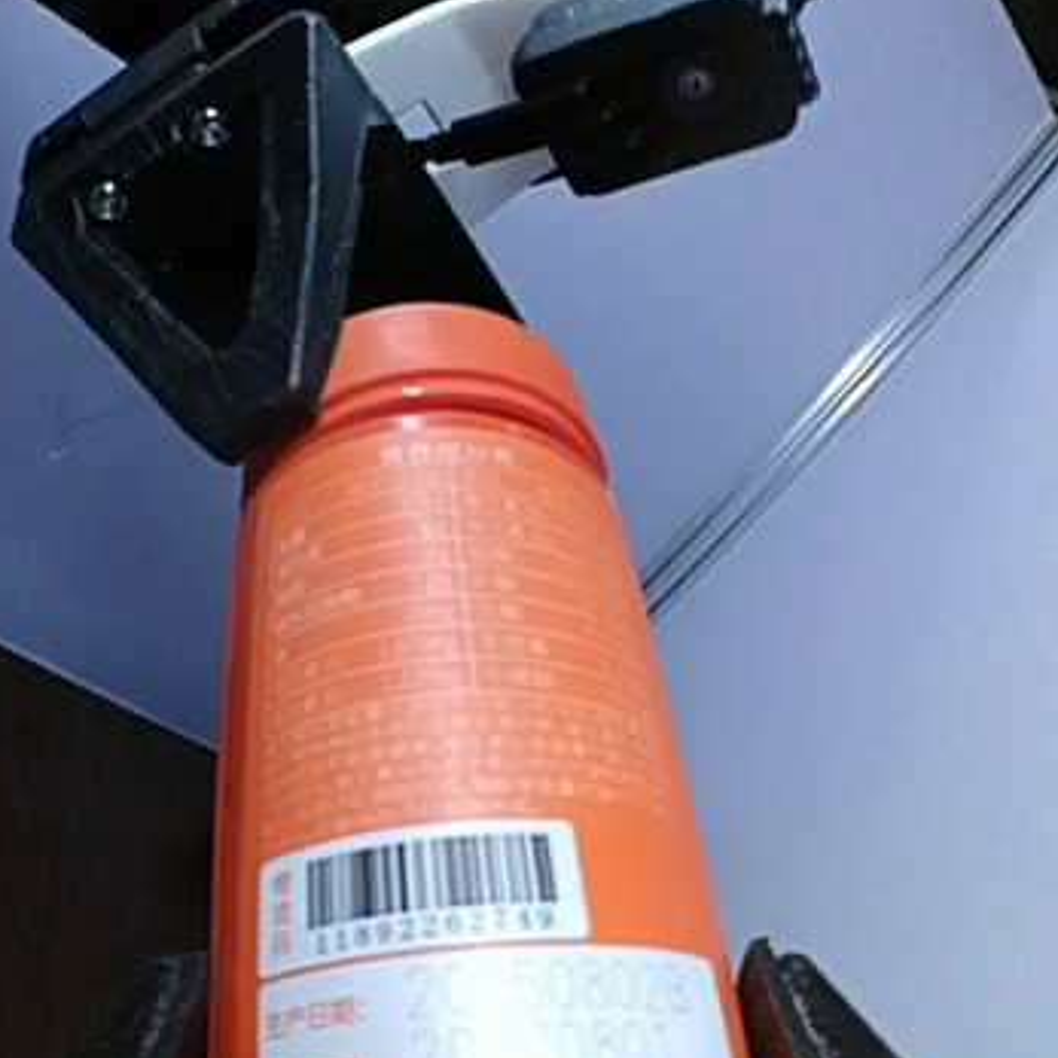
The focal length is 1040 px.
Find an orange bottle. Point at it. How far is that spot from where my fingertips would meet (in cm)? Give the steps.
Where the fingertips would meet: at (483, 1012), depth ~ 9.2 cm
Orange bottle: at (474, 1001), depth ~ 7.1 cm
Ahead = object depth - fingertip depth = 7.1 - 9.2 = -2.1 cm
Right of the fingertips ~ -0.1 cm
Down from the fingertips ~ -1.3 cm
Total distance = sqrt(ahead**2 + right**2 + down**2) = sqrt((-2.1)**2 + (-0.1)**2 + (-1.3)**2) = 2.5 cm
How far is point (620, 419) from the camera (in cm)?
87.0
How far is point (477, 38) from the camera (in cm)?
19.5
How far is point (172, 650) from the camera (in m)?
0.827
